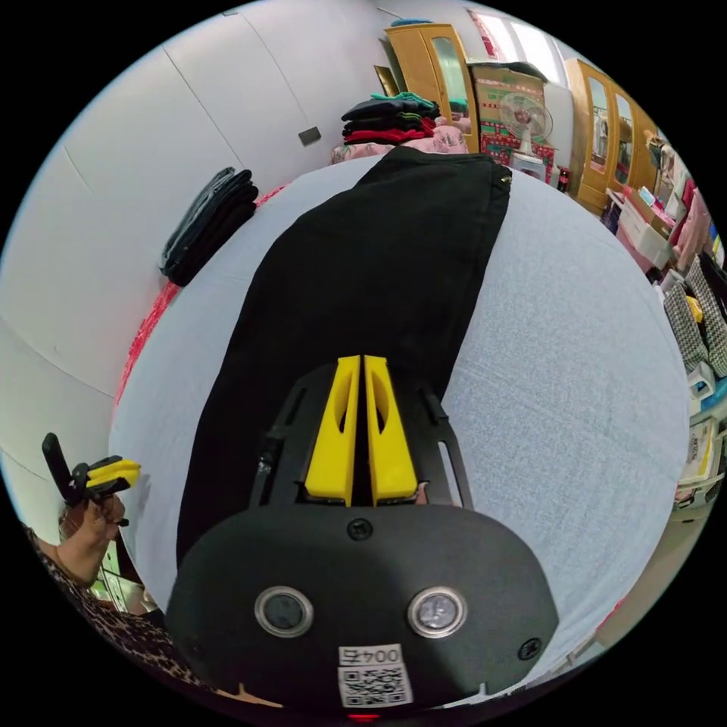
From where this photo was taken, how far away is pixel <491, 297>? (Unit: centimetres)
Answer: Approx. 19.4 centimetres.
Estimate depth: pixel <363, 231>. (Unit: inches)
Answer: Approx. 9.7 inches.
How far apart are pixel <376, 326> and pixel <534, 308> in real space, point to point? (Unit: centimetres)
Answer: Approx. 17.3 centimetres.
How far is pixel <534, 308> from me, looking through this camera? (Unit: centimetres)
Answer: Approx. 17.6 centimetres.
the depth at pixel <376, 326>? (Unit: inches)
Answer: Approx. 8.1 inches.
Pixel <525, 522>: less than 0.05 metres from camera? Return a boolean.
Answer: False
